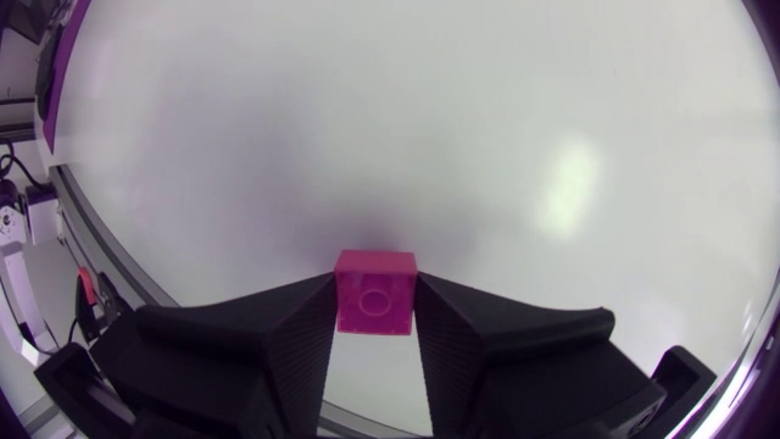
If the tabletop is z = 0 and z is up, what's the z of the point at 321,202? 0.0 inches
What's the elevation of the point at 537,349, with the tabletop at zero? 3.5 inches
